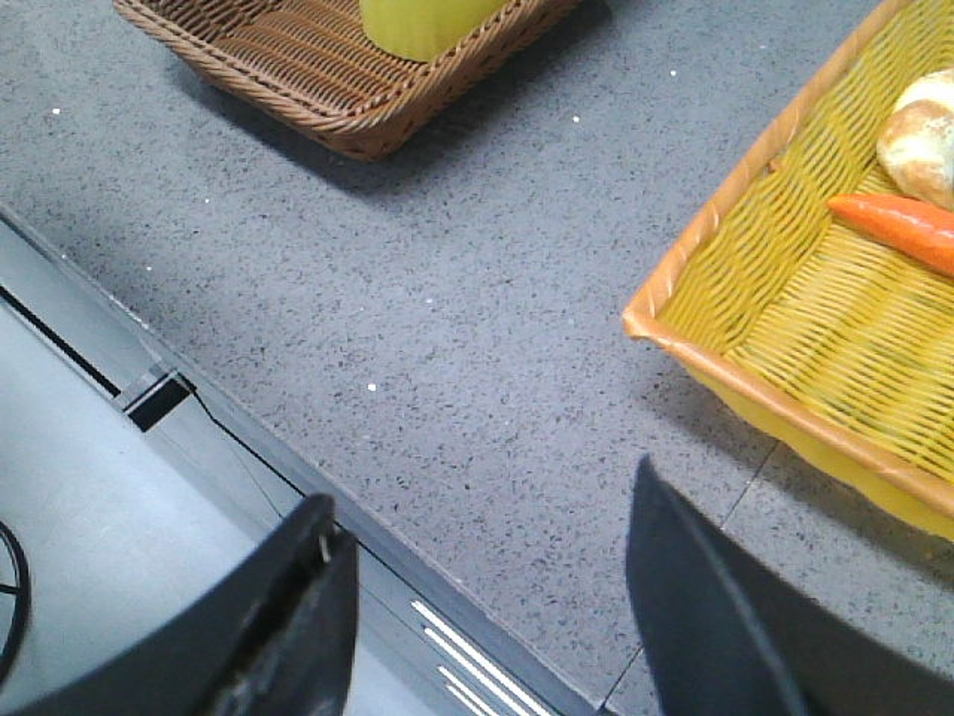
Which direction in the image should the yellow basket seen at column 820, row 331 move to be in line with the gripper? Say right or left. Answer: left
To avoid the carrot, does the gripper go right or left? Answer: left
